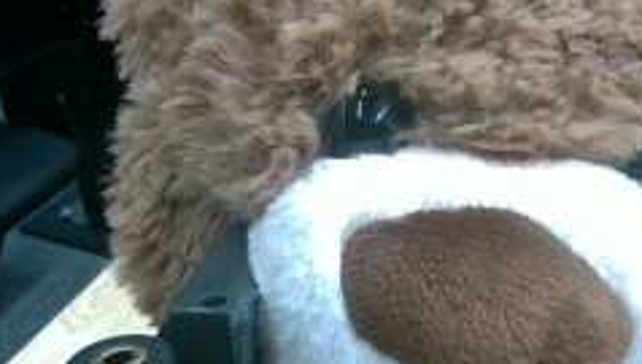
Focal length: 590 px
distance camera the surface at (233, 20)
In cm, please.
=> 9.2 cm
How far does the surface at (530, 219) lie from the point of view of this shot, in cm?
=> 7.5 cm
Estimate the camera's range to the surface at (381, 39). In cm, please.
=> 8.4 cm
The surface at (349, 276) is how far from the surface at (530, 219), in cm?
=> 2.5 cm
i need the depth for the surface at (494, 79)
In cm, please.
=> 7.9 cm
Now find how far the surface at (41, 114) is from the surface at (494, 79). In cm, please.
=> 120.3 cm
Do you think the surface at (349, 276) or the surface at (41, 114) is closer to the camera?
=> The surface at (349, 276)
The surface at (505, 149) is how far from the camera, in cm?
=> 7.9 cm
